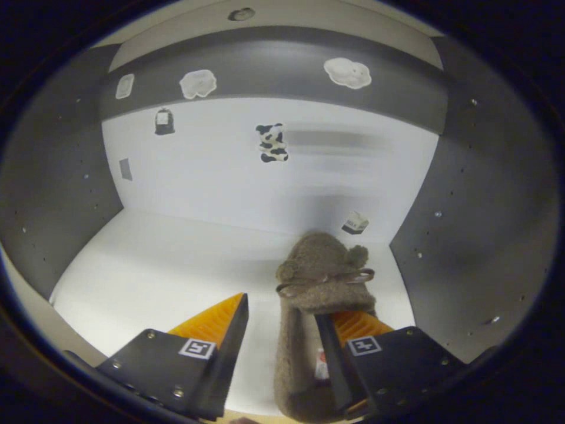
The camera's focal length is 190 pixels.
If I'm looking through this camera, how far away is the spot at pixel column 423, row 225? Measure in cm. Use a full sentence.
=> The distance between the lens and the spot at pixel column 423, row 225 is 18.9 cm.
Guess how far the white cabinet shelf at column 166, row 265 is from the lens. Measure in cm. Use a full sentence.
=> The z-distance from the camera to the white cabinet shelf at column 166, row 265 is 20.6 cm.
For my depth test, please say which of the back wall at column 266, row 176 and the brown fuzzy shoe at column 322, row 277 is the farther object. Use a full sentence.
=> Between the back wall at column 266, row 176 and the brown fuzzy shoe at column 322, row 277, the greater distance from the camera belongs to the back wall.
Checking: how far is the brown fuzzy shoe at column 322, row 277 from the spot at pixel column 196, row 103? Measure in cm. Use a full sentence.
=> The brown fuzzy shoe at column 322, row 277 and the spot at pixel column 196, row 103 are 23.9 cm apart.
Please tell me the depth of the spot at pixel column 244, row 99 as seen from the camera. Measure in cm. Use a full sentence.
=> In camera coordinates, the spot at pixel column 244, row 99 has a depth of 16.6 cm.
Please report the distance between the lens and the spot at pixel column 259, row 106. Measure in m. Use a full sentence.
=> Measured from the camera, the spot at pixel column 259, row 106 is 0.170 m away.
